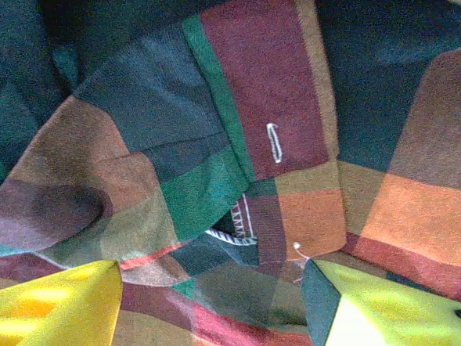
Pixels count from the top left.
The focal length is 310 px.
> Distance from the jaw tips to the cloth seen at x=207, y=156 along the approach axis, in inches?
Roughly 2.9 inches.
